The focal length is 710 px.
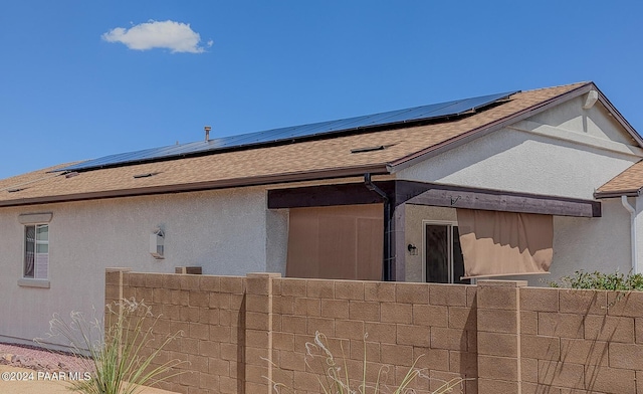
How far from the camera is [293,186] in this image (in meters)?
10.5

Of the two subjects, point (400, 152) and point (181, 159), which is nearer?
point (400, 152)

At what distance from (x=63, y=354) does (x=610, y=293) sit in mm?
10702

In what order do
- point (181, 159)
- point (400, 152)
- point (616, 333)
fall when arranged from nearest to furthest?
point (616, 333)
point (400, 152)
point (181, 159)

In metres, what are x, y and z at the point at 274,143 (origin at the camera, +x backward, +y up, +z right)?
(-14.34, 1.09, -0.94)

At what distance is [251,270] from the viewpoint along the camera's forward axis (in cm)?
1102

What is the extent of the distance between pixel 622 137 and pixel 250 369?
35.3 feet

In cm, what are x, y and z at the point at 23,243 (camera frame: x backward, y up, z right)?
(-1576, -104, -662)

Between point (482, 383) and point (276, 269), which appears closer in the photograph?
point (482, 383)

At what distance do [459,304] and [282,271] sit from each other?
14.8 feet

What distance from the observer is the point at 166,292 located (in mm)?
9992

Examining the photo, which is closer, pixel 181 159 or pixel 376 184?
pixel 376 184

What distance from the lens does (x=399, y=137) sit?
11438 mm

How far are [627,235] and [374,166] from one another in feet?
22.5

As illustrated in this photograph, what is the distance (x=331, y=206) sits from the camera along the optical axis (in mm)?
10523

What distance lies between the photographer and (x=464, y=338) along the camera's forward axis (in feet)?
22.8

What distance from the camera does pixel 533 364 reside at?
6.48 meters

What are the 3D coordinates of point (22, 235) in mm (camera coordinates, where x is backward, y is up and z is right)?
(-15789, -861, -6653)

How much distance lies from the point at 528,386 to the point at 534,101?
294 inches

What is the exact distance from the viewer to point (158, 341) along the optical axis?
10008mm

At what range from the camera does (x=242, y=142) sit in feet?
50.9

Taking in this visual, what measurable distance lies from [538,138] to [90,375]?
855 centimetres

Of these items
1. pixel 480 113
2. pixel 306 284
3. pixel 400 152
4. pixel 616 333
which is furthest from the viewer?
pixel 480 113
